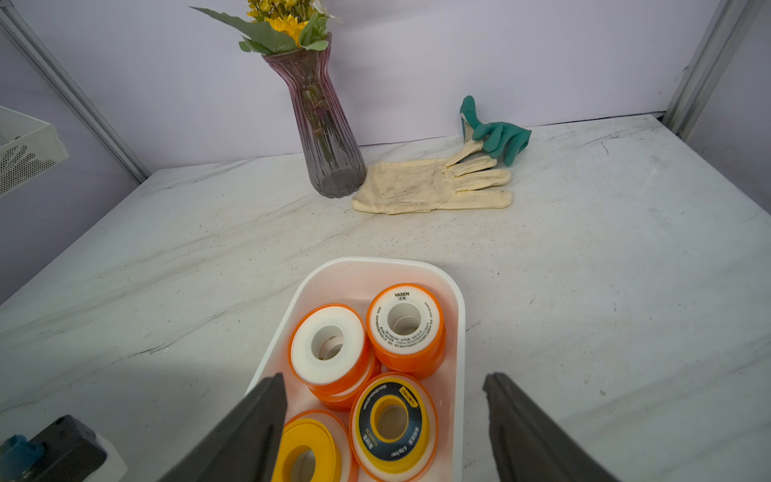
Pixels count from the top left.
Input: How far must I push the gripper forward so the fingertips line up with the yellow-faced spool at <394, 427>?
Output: ~0.061 meters
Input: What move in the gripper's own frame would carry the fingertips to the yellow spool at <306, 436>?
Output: Left by 0.058 meters, down by 0.134 meters and forward by 0.059 meters
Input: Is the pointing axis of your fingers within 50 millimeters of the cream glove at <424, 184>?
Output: No
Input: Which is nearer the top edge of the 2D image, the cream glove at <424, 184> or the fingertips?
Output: The cream glove at <424, 184>
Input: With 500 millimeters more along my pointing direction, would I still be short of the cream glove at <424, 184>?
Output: No
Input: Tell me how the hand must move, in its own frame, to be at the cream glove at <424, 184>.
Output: Right by 0.068 meters, down by 0.042 meters and forward by 0.373 meters
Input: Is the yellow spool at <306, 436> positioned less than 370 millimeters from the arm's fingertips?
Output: Yes
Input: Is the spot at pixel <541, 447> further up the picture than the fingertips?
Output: No
